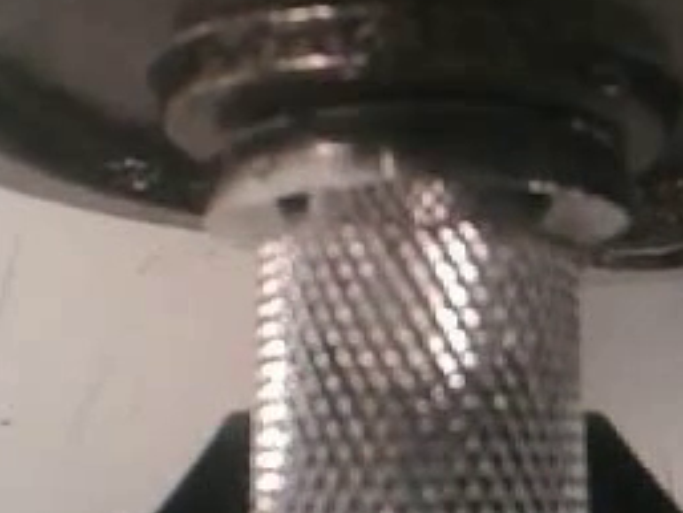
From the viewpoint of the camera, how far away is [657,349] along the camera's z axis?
0.540ft

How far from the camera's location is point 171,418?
15.9 cm

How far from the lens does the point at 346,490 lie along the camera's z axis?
8.1 centimetres

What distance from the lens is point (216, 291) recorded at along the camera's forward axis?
16.4 centimetres

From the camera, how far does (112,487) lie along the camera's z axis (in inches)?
6.17

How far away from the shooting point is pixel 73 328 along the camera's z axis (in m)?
0.160

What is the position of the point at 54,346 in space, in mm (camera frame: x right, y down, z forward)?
(-34, 11, 159)

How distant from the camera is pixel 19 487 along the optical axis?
155 millimetres

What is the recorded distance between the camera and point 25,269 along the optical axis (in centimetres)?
16.1

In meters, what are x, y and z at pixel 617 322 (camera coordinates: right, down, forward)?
(0.035, 0.008, 0.164)

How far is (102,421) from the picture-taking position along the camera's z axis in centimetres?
15.8
